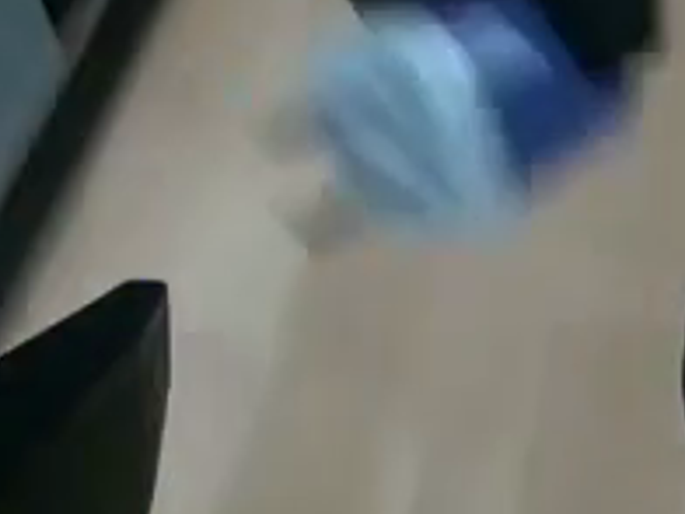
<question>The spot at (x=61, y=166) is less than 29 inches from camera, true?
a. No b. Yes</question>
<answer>b</answer>
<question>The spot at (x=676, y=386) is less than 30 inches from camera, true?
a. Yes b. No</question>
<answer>a</answer>
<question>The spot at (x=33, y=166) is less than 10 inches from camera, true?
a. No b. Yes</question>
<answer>a</answer>
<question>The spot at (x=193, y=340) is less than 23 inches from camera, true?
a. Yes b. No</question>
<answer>a</answer>
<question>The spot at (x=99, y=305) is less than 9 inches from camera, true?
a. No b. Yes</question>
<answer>b</answer>
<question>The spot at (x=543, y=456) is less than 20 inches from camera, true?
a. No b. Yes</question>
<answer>b</answer>
